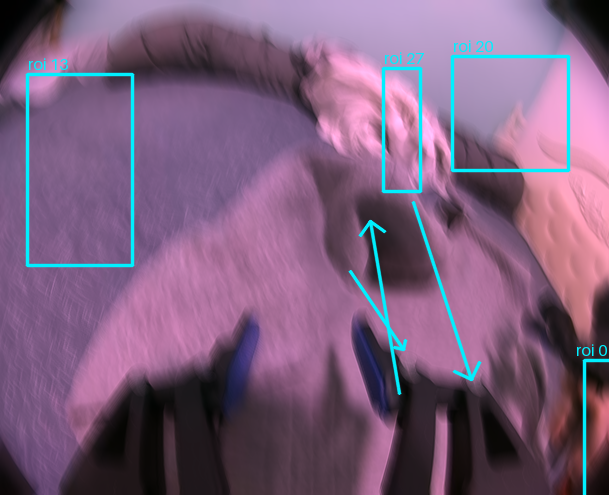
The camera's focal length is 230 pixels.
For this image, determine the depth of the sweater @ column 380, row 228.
0.18 m

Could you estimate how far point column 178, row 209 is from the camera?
0.19 m

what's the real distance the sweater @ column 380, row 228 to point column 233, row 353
0.15 m

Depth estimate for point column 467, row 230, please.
0.35 m

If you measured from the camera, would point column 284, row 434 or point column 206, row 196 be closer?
Point column 284, row 434

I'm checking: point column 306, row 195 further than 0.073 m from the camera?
Yes

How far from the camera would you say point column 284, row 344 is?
0.13 m

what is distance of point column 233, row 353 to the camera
0.09 m

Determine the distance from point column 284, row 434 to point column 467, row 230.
0.42 m

